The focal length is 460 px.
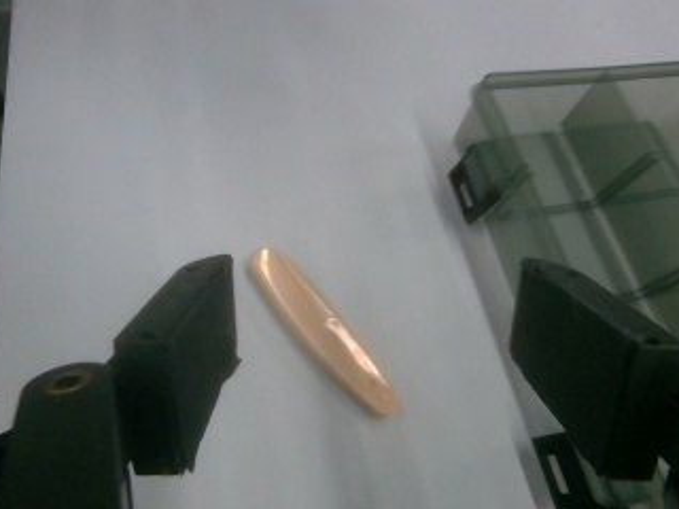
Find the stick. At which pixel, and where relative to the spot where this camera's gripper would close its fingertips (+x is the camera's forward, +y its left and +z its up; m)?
(319, 323), offset (0.063, 0.015, -0.018)

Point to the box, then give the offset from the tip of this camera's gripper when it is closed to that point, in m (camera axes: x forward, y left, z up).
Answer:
(627, 191), offset (0.095, -0.122, 0.037)

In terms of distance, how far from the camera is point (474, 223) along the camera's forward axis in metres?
0.212

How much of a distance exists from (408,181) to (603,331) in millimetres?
152

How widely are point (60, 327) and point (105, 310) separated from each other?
16mm

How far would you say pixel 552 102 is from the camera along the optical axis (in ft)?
0.713

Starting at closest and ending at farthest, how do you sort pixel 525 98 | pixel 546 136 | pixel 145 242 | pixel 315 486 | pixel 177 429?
pixel 177 429, pixel 315 486, pixel 145 242, pixel 525 98, pixel 546 136

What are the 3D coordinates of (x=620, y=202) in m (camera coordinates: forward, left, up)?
(0.211, -0.128, 0.024)

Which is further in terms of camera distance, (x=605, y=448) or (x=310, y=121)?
(x=310, y=121)

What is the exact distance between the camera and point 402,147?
22.5 cm

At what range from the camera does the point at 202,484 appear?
15.4 cm

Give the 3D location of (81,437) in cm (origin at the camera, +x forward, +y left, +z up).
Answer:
(5.4, 3.1, -2.2)

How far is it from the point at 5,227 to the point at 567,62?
0.976 feet

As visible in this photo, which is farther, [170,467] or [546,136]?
[546,136]

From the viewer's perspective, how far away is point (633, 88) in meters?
0.222

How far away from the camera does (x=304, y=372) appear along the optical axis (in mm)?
174

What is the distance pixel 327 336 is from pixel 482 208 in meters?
0.084

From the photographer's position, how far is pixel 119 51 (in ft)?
0.735

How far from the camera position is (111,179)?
0.643 feet
